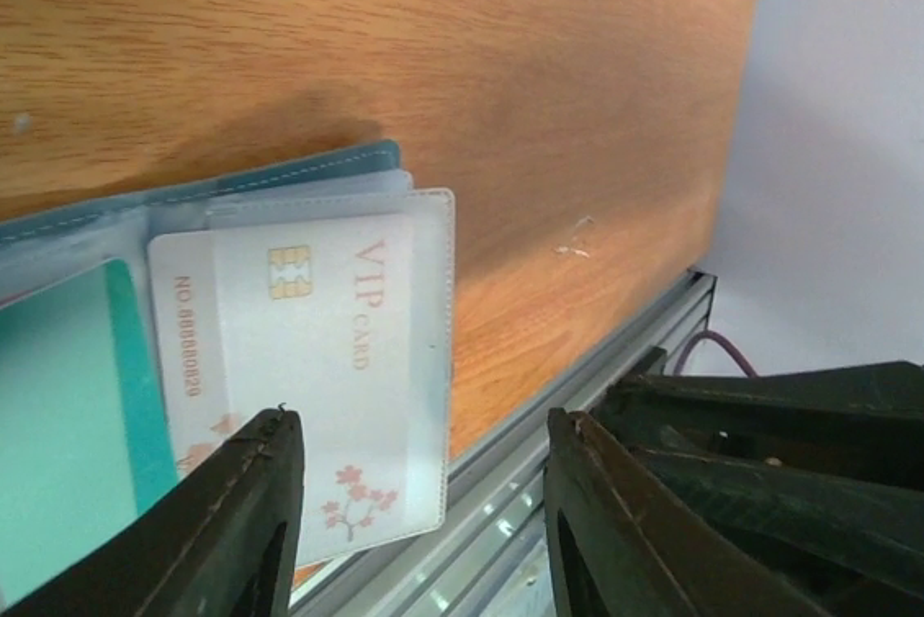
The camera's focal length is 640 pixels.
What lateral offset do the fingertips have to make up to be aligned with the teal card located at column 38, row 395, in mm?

63 mm to the left

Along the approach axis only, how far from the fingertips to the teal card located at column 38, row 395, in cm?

Approximately 0.9 cm

